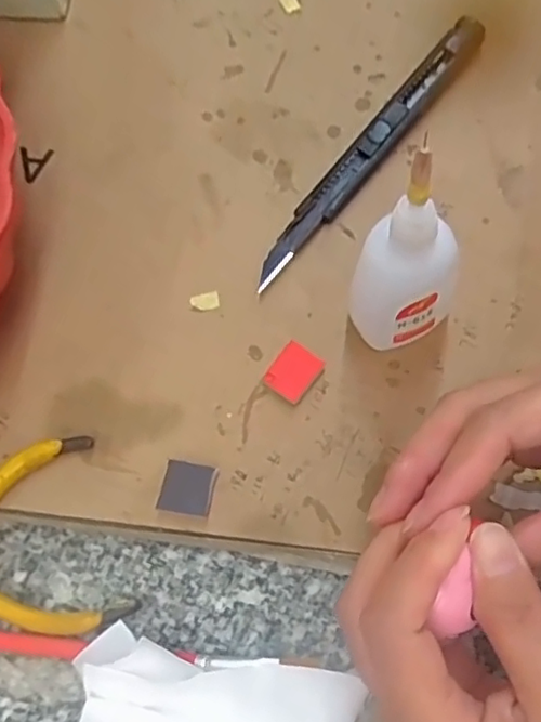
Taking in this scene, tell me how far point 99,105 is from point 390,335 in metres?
0.187

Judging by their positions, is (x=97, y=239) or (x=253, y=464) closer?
(x=253, y=464)

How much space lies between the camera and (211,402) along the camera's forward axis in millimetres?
291

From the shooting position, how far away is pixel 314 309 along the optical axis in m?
0.301

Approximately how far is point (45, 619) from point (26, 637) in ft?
0.035

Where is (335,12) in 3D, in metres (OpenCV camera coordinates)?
(0.036, -0.165, 0.356)

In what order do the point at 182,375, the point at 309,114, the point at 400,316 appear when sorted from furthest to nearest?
the point at 309,114, the point at 182,375, the point at 400,316

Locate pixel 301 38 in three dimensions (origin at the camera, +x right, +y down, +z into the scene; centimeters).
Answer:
(1.9, -15.1, 35.3)

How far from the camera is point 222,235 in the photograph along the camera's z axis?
0.319 m

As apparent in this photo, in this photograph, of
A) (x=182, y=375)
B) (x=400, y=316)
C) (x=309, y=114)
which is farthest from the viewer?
(x=309, y=114)

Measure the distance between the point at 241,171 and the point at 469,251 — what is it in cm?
11.2

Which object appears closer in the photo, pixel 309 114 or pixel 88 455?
pixel 88 455

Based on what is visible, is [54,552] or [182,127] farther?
[182,127]

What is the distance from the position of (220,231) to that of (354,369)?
0.089 metres

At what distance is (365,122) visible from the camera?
0.332 m

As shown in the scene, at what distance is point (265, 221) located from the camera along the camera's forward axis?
0.319 m

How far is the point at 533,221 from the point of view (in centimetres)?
30.2

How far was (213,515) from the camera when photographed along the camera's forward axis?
269mm

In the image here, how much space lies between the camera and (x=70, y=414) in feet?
0.974

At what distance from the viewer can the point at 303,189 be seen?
323mm

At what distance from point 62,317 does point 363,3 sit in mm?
211

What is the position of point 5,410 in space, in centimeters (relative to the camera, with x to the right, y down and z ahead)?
(-11.1, 2.5, 30.4)
